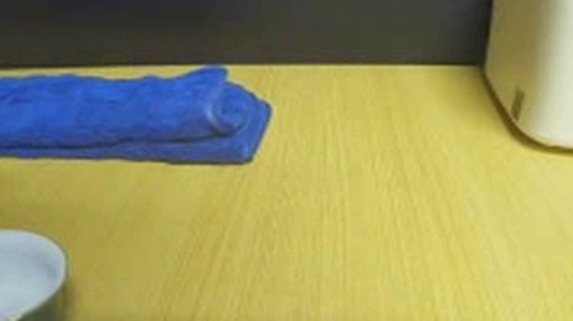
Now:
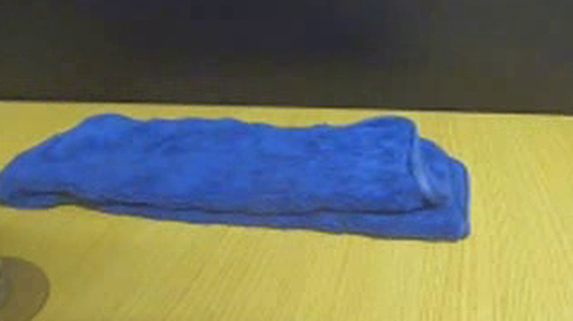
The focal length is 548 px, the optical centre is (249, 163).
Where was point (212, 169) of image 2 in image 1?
[39, 116]
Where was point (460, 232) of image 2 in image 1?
[246, 156]
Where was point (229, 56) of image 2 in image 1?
[67, 23]
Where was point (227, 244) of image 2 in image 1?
[44, 175]
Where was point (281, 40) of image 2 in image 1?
[109, 6]
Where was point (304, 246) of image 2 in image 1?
[105, 174]
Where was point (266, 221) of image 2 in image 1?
[77, 155]
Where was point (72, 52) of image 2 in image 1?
out of view
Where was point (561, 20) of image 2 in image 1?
out of view
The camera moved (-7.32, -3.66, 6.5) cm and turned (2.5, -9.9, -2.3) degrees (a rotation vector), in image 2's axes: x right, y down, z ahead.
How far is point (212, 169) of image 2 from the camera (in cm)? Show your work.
Same point in image 1: (39, 116)
Lens distortion: too large to triangulate
Estimated depth ≈ 40.9 cm
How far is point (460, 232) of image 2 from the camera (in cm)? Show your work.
Same point in image 1: (246, 156)
Lens distortion: too large to triangulate
Estimated depth ≈ 33.1 cm
